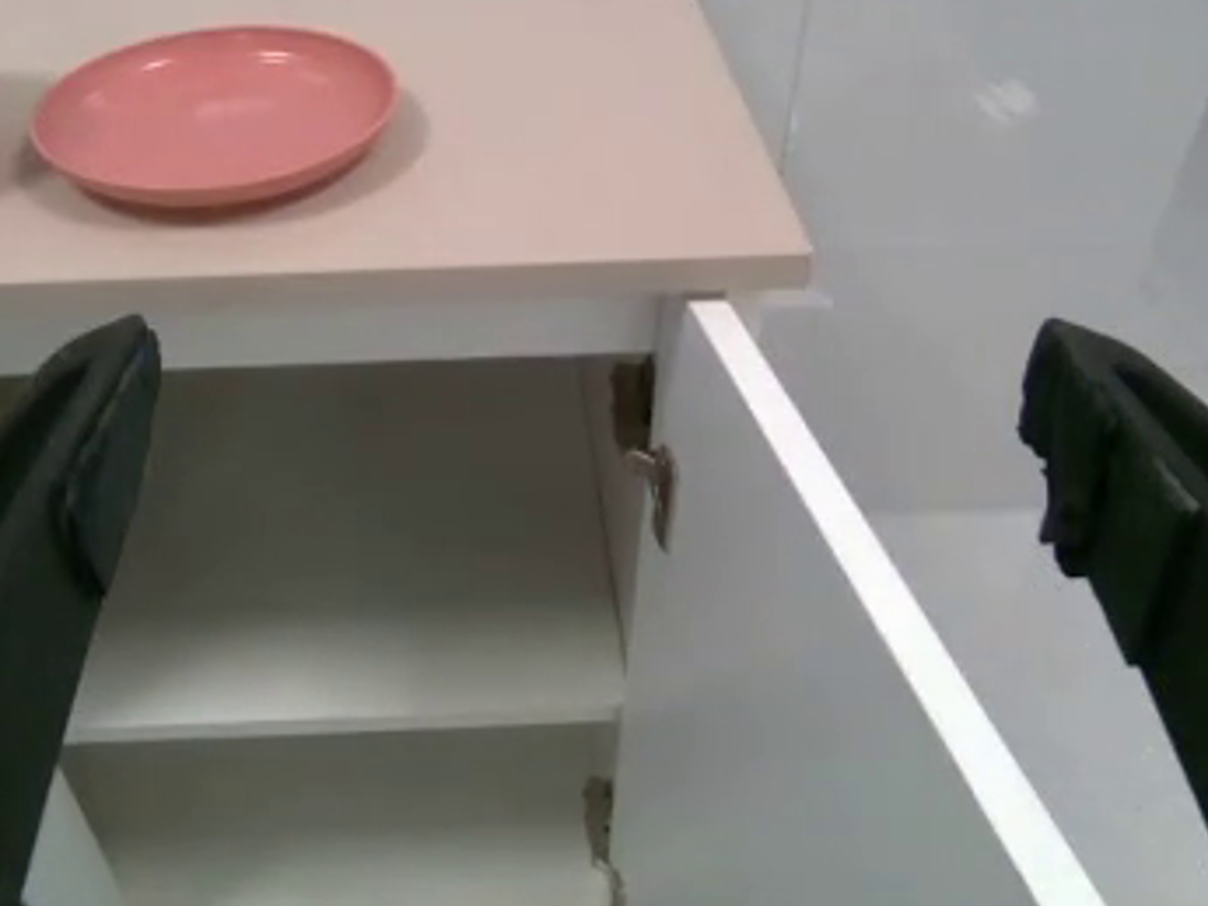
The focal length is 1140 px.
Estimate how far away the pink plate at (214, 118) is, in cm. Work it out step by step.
Physical size ≈ 16.9 cm
Opposite edges: (36, 118), (390, 118)
Size in the image = 390 - 36 = 354 px
Depth = focal length * physical size / size in the image = 1140 * 16.9 / 354 = 54.4 cm
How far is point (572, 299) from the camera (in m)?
0.48
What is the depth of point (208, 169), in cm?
53.1
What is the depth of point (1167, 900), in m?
0.99
